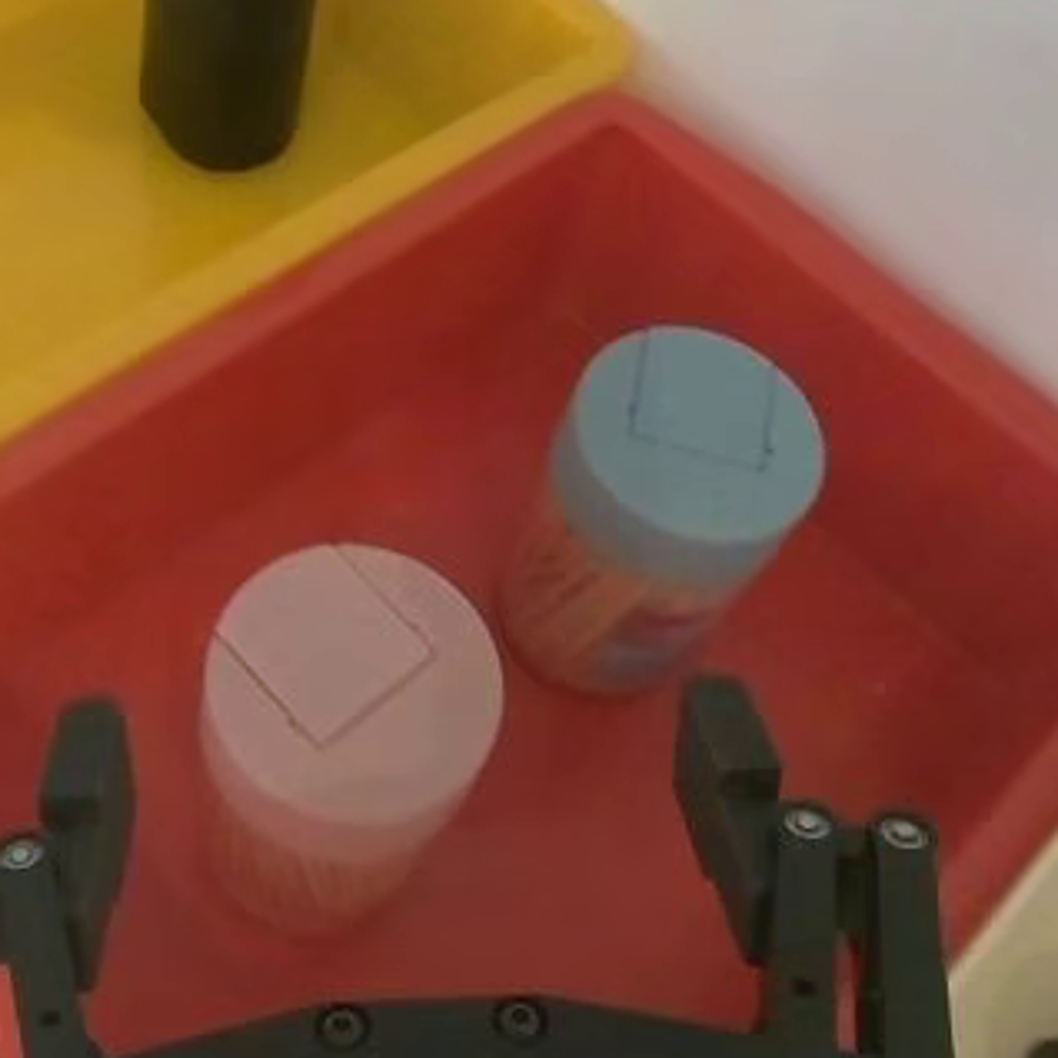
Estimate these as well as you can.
Could you tell me whether the blue-lidded canister at (690, 450) would fit into a gap 4 inches wide?
Answer:
Yes.
the pink-lidded canister at (347, 663), width
Round it.
Answer:
2 inches.
need distance the pink-lidded canister at (347, 663) to the blue-lidded canister at (690, 450)
Round it.
Answer:
3 inches.
